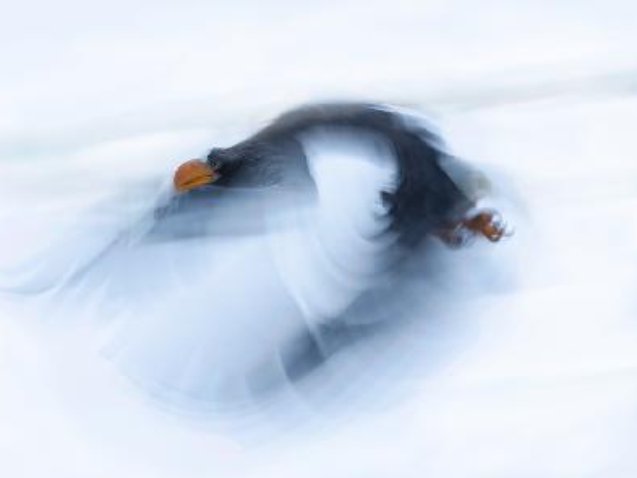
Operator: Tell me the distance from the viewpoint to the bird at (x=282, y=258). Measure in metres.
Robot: Around 1.46 metres
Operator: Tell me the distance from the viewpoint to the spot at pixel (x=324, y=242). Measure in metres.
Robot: Around 1.46 metres
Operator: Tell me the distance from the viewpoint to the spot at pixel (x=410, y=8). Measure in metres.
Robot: Around 1.58 metres
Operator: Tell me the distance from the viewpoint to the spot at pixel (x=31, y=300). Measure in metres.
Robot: Around 1.44 metres
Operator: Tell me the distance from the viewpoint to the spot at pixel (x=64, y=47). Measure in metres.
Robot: Around 1.57 metres
